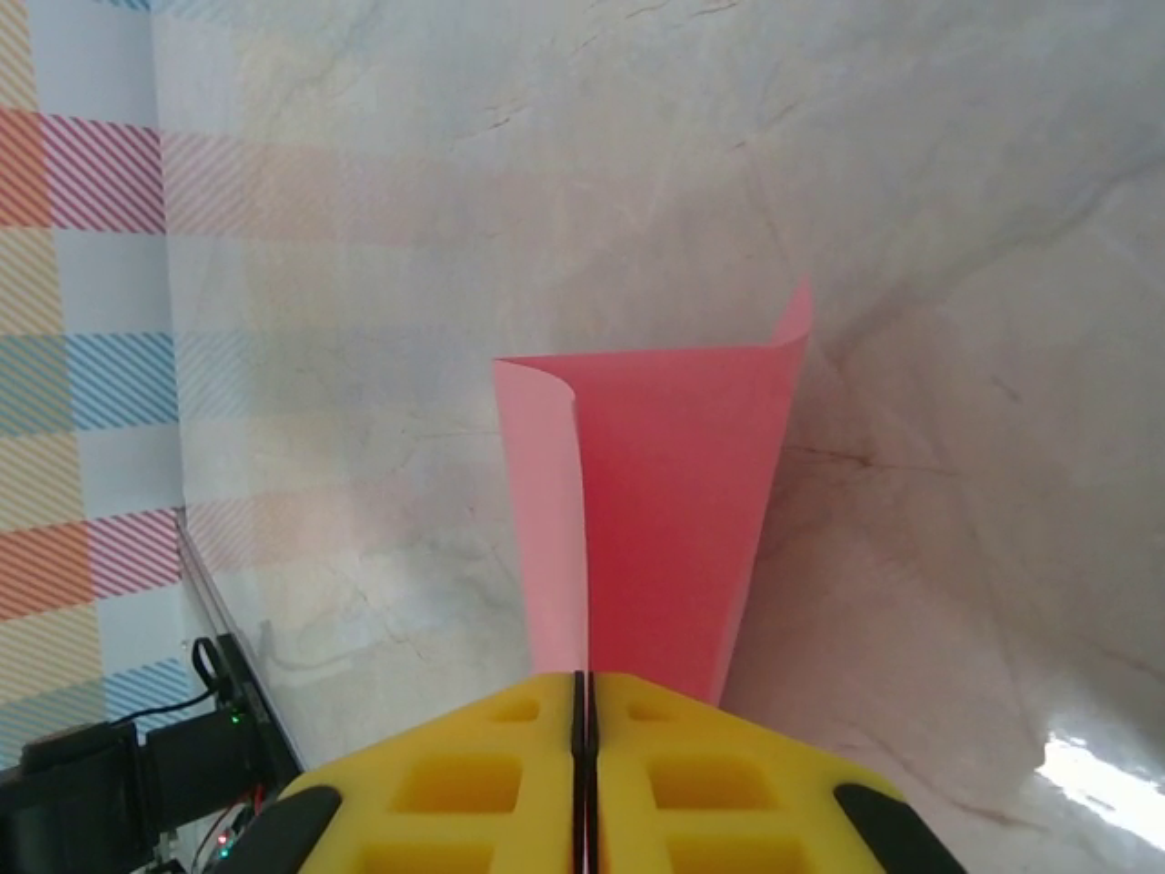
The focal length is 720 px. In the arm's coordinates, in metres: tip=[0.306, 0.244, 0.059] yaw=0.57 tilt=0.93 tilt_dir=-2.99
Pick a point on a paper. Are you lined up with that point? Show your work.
Paper: pixel (641, 454)
Going straight down, the gripper lands at: (808, 616)
Offset right in the picture ≈ -0.025 m
Offset up in the picture ≈ 0.028 m
Picture right, in the arm's axes = (cos(yaw), sin(yaw)) = (cos(0.57), sin(0.57)) = (0.842, 0.540)
Picture up, in the arm's axes = (-sin(yaw), cos(yaw)) = (-0.540, 0.842)
Move = offset right * picture right + offset up * picture up = -0.025 * (0.842, 0.540) + 0.028 * (-0.540, 0.842) = (-0.036, 0.010) m
Goal = tip + move = (0.306, 0.244) + (-0.036, 0.010) = (0.270, 0.254) m
Distance to move = sqrt((-0.036)^2 + 0.010^2) = 0.037 m
Lined up (within 0.02 m)? 0.037 >= 0.02, so no
